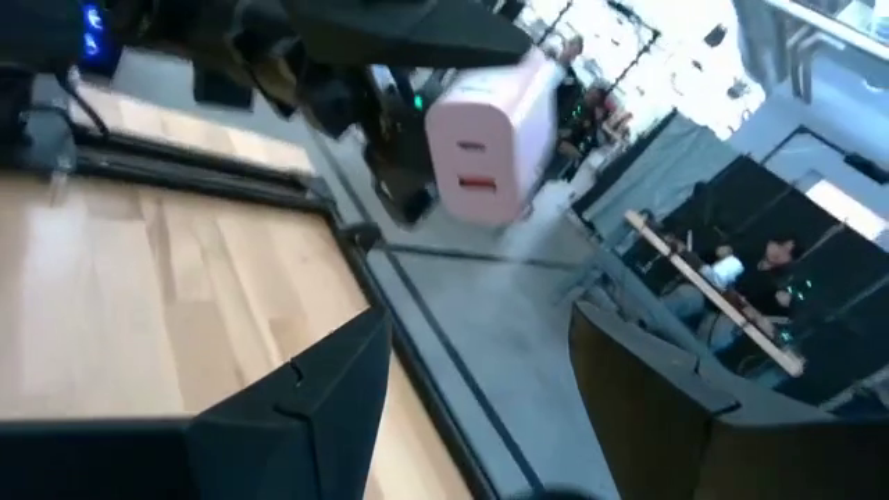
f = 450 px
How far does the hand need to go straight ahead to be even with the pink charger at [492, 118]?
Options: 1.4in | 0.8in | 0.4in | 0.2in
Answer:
1.4in
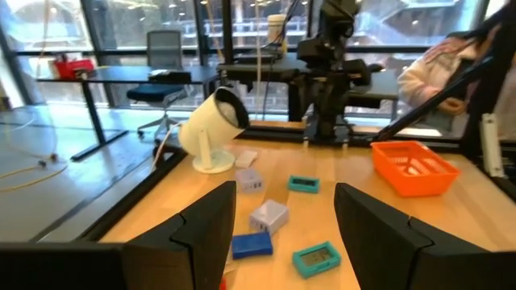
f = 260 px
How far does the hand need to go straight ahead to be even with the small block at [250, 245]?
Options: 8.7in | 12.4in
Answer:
8.7in
